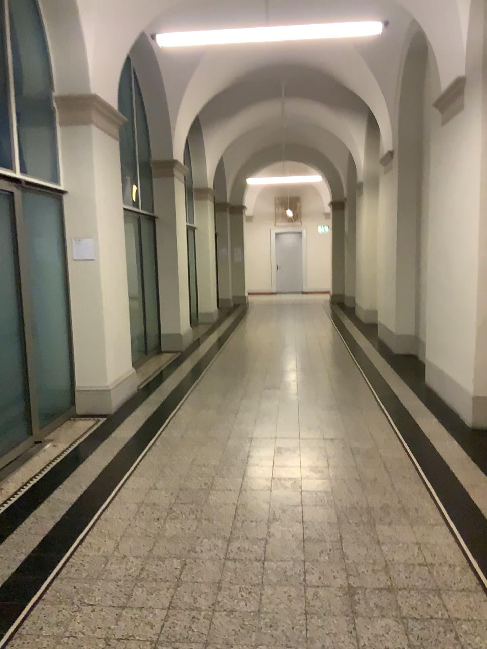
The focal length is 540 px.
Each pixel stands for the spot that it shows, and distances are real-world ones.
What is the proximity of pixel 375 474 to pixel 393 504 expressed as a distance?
45 centimetres

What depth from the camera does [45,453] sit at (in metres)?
4.21

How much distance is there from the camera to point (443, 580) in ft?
8.25

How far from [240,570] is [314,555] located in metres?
0.39

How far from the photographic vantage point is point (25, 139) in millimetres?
4496

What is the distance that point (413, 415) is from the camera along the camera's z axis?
486 cm

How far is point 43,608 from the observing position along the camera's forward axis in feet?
7.81

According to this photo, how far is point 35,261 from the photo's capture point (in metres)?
4.81

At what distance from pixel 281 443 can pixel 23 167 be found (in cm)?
310

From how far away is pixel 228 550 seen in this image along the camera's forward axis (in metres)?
2.81

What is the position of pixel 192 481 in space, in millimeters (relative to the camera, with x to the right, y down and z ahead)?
(-337, 1114, 3660)

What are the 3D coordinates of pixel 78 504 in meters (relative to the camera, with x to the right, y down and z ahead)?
(-1.02, 1.17, 3.37)

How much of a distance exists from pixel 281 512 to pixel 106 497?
1.13m

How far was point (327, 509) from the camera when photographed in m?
3.21

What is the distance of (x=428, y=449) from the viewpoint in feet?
13.4

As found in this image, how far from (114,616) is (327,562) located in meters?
1.03

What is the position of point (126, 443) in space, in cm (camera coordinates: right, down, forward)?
(-95, 104, 445)
